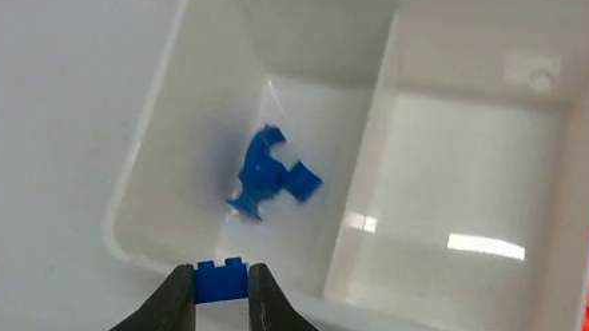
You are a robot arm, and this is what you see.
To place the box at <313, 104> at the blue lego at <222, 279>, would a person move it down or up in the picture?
Down
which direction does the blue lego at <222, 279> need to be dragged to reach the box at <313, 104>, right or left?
Right
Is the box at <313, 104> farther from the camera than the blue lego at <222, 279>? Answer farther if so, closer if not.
Farther
